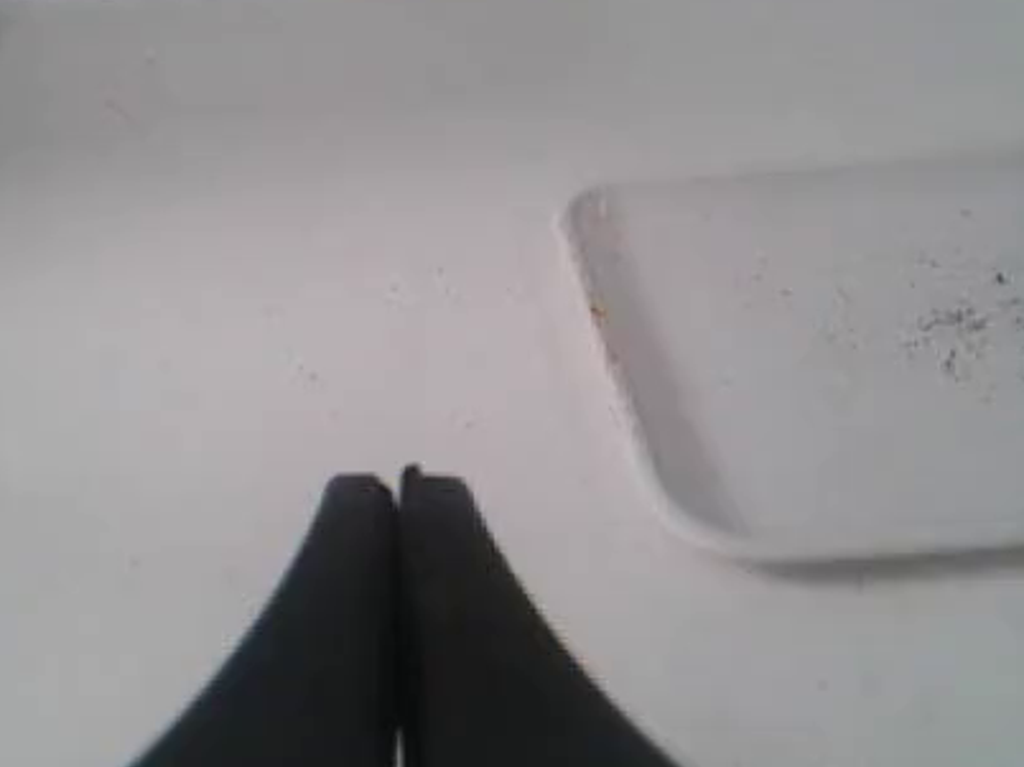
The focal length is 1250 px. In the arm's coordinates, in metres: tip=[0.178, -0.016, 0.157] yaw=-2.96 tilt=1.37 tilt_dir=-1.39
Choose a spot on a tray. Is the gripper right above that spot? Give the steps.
Tray: pixel (768, 442)
Going straight down, the gripper lands: below the image
Gap right in the image ≈ 0.111 m
Gap up in the image ≈ 0.200 m
Image right, in the arm's axes = (cos(yaw), sin(yaw)) = (cos(-2.96), sin(-2.96)) = (-0.984, -0.181)
Image up, in the arm's axes = (-sin(yaw), cos(yaw)) = (0.181, -0.984)
Move = gap right × image right + gap up × image up = 0.111 × (-0.984, -0.181) + 0.200 × (0.181, -0.984) = (-0.073, -0.217) m
New position = tip + move = (0.178, -0.016) + (-0.073, -0.217) = (0.105, -0.233) m
Distance to move = √((-0.073)² + (-0.217)²) = 0.229 m
Lined up (within 0.02 m)? 0.229 ≥ 0.02, so no
